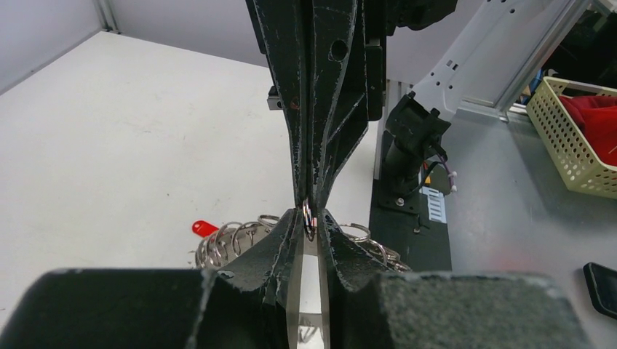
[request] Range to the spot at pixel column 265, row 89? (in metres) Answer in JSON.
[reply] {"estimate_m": 0.645}
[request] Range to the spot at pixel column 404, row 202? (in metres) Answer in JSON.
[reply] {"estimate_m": 0.505}
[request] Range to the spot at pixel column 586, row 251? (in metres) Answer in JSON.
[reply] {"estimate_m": 0.504}
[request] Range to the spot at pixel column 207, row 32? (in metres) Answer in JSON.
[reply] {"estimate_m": 0.717}
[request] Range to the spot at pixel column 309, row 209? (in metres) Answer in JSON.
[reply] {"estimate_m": 0.138}
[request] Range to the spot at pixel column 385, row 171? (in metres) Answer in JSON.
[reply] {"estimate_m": 0.534}
